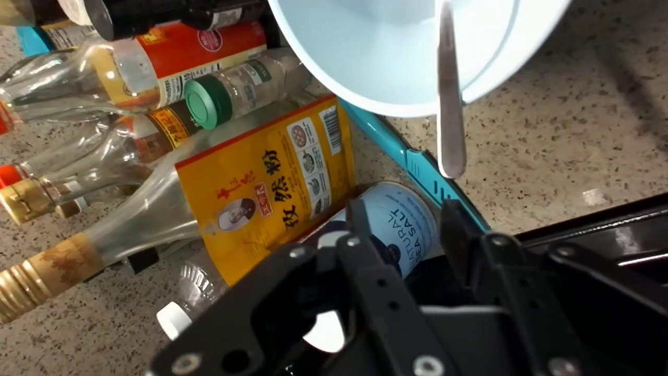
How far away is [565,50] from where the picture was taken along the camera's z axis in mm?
225

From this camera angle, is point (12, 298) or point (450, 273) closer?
point (12, 298)

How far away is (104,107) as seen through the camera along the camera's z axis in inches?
11.80

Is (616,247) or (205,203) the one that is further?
(205,203)

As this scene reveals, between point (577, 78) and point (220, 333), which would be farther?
point (577, 78)

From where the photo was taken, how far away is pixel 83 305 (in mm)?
417

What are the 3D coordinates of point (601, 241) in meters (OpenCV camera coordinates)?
(0.161, 0.032, 0.233)

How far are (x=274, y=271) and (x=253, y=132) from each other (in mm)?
204

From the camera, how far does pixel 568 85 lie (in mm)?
233

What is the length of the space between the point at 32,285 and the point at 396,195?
0.885ft

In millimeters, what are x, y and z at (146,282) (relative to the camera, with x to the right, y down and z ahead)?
(-226, 112, 456)

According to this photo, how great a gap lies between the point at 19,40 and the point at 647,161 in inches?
25.43

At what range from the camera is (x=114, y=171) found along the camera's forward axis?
1.120 feet

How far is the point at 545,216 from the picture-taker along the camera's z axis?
28.3cm

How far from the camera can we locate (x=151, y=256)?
1.143ft

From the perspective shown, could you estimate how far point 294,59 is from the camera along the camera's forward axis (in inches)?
13.60

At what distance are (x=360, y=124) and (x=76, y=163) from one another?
24.4cm

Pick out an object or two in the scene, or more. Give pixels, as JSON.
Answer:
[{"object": "silver metal spoon", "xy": [449, 104]}]
